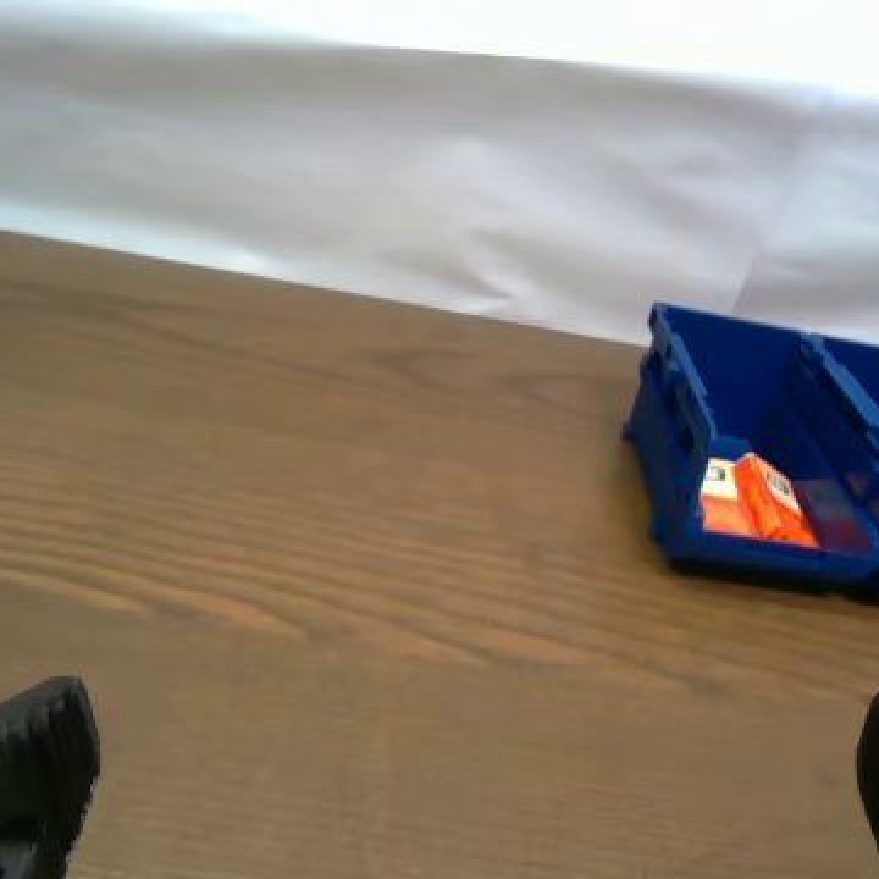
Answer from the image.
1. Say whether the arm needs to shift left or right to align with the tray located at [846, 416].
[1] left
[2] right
[2]
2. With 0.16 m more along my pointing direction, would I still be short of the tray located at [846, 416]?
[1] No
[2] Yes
[2]
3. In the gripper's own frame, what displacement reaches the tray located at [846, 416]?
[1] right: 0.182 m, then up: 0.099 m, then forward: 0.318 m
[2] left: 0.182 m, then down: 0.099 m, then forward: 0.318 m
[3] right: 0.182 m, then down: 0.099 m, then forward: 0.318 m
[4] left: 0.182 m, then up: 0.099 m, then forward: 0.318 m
[3]
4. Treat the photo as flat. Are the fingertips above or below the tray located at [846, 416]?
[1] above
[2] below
[2]
